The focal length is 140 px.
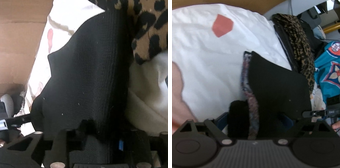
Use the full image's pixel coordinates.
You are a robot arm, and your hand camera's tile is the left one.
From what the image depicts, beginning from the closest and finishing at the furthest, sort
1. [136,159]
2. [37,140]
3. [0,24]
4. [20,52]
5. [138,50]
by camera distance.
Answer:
[136,159]
[37,140]
[138,50]
[0,24]
[20,52]

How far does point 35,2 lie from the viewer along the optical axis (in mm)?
381

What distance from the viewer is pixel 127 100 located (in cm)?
11.9

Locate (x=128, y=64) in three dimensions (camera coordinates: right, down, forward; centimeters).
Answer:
(3.6, -1.6, 11.5)

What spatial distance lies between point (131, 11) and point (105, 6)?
4.1cm

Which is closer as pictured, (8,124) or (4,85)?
(8,124)

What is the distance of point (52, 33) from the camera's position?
388mm

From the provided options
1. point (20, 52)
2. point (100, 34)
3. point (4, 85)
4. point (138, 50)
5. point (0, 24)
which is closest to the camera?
point (138, 50)

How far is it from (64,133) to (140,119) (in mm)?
67

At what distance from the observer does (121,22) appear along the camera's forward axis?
11.1 cm

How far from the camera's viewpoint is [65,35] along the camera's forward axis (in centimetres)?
29.7

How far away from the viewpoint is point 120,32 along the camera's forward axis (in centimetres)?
11.1

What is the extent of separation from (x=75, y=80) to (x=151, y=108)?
0.098 m

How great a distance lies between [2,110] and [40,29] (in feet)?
1.035

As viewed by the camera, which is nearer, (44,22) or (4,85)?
(44,22)

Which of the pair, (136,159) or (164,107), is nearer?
(136,159)

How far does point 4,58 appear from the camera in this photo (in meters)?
0.612

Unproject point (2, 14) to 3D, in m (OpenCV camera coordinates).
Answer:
(-0.260, -0.214, 0.373)

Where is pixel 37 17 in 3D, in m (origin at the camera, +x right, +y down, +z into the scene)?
(-0.163, -0.221, 0.443)

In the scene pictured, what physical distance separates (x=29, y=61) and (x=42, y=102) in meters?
0.479

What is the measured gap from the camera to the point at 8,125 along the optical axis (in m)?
0.274

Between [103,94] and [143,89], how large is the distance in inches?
1.38

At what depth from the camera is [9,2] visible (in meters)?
0.340
